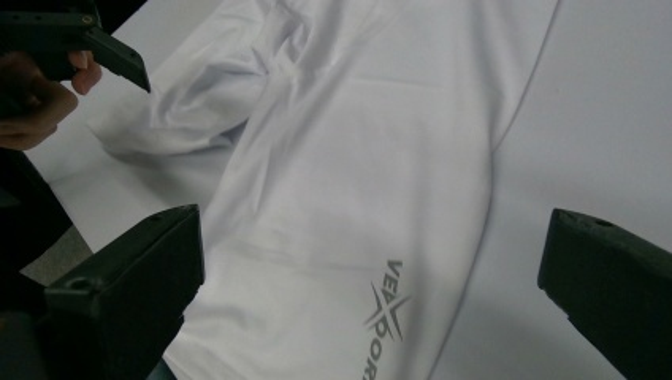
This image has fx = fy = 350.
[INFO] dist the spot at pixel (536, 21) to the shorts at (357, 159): 15 cm.
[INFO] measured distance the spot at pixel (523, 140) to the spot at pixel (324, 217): 12 cm.
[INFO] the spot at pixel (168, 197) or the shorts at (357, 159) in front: The shorts at (357, 159).
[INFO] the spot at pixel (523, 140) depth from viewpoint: 19 cm.
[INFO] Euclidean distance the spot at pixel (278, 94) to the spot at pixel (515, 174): 19 cm.
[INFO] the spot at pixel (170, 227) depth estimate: 8 cm.
